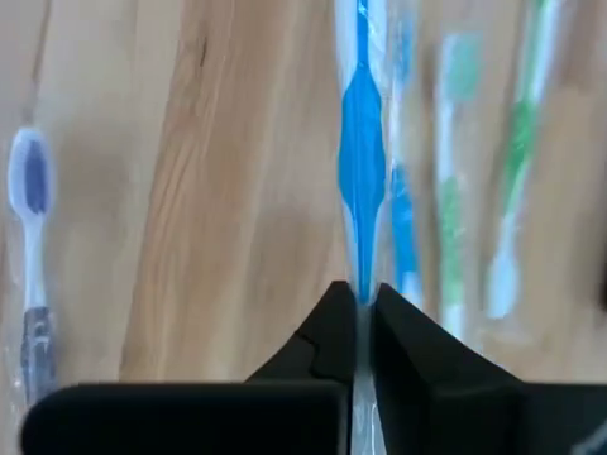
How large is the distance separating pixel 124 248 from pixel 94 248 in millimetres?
11

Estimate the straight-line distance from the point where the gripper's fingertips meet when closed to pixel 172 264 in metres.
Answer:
0.093

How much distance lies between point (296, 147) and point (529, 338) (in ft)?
0.548

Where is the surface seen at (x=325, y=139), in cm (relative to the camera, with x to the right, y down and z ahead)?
(1.0, -3.9, 18.0)

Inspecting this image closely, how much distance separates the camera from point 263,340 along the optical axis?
0.603 feet

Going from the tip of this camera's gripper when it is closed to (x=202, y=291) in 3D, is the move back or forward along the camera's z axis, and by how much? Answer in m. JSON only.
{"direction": "forward", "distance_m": 0.066}

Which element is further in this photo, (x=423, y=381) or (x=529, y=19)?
(x=529, y=19)

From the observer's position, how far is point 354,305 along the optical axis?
3.51 inches

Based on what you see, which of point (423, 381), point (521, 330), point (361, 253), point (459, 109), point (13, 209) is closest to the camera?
point (423, 381)

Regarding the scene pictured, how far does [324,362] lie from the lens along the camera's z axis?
6.3 centimetres

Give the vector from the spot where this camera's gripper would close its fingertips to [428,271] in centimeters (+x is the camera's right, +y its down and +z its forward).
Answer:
(4.6, 0.3, 9.1)

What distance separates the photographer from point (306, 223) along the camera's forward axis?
183 millimetres

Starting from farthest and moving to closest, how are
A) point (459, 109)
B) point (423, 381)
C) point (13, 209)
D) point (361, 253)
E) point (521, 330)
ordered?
point (521, 330), point (459, 109), point (13, 209), point (361, 253), point (423, 381)

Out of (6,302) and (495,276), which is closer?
(6,302)

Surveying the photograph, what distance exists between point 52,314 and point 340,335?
0.449 feet

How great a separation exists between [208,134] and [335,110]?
0.183 ft

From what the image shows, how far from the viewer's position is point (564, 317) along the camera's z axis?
0.744 ft

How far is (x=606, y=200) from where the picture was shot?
0.739ft

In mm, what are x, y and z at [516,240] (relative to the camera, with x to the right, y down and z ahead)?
(113, 7, 212)

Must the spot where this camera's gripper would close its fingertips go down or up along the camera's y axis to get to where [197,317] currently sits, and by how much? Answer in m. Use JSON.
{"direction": "down", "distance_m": 0.020}

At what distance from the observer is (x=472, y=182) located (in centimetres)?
20.1

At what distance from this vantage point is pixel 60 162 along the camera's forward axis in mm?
156

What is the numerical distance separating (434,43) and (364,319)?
153 mm

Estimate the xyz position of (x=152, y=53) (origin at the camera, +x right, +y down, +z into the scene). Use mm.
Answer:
(-58, -67, 160)

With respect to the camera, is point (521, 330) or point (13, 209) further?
point (521, 330)

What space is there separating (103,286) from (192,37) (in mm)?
104

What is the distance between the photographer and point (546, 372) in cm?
22.8
